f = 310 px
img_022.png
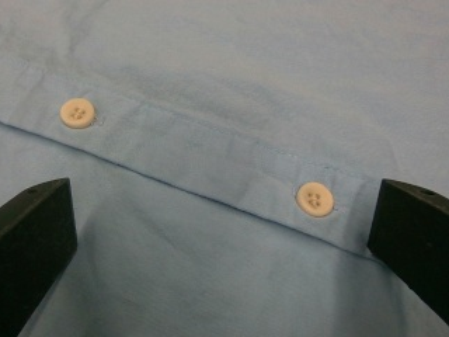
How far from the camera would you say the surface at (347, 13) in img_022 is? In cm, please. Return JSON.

{"estimate_cm": 15.2}

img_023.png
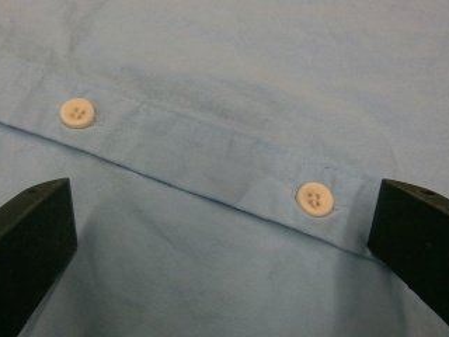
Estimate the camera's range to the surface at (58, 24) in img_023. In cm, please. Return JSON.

{"estimate_cm": 13.3}

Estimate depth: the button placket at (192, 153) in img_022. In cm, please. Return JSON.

{"estimate_cm": 9.8}

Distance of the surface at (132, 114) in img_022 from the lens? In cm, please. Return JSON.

{"estimate_cm": 10.1}

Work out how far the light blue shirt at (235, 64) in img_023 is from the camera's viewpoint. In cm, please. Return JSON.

{"estimate_cm": 13.3}

